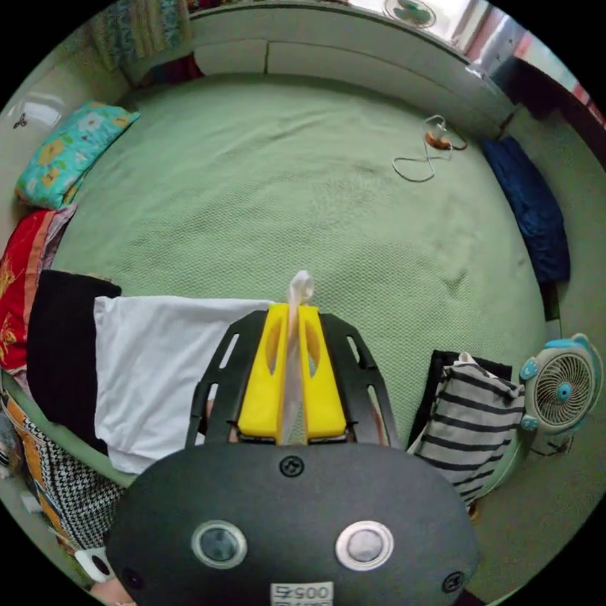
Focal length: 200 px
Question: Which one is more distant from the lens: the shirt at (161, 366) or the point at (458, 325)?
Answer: The point at (458, 325)

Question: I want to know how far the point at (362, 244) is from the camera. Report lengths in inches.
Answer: 15.7 inches

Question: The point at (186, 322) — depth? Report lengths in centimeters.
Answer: 32.4 centimeters

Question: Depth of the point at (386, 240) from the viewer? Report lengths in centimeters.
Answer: 40.9 centimeters

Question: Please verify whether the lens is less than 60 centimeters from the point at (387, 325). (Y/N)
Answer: Y

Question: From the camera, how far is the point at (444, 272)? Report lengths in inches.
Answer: 16.1 inches

